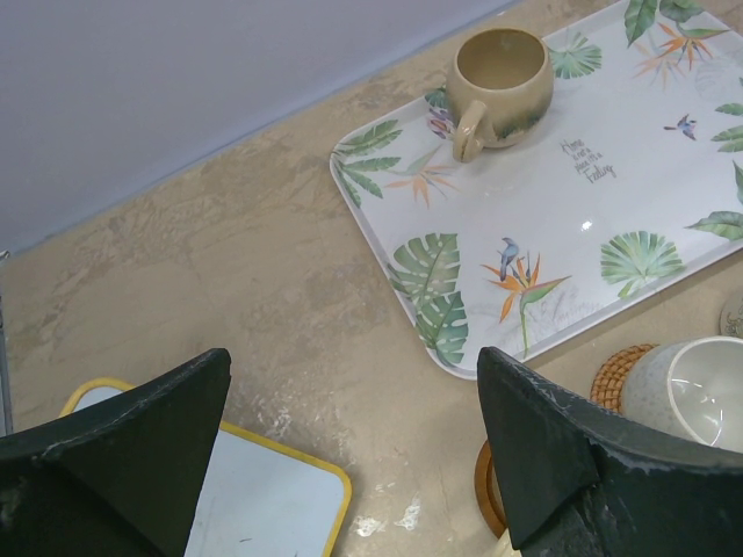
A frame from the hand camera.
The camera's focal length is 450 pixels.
Quick check: width of the tan cup? Answer in cm. Round it. Spell it out. Nine centimetres
Can you tell how far the leaf-print tray is from the camera? Answer in cm. Round it. Spell it out. Forty-three centimetres
